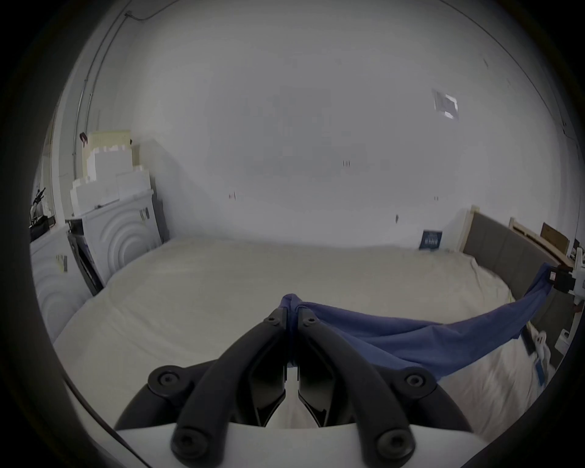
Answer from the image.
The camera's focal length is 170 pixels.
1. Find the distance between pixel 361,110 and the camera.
The depth is 70.2 cm.
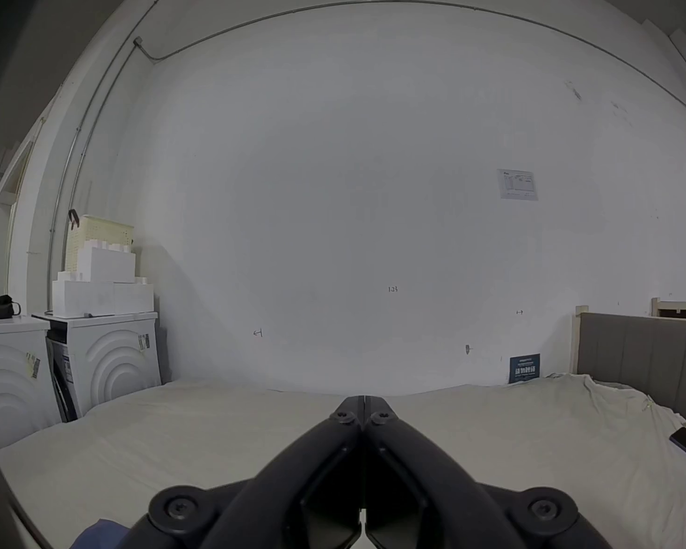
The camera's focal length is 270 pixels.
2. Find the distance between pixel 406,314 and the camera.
The depth is 112.4 cm.
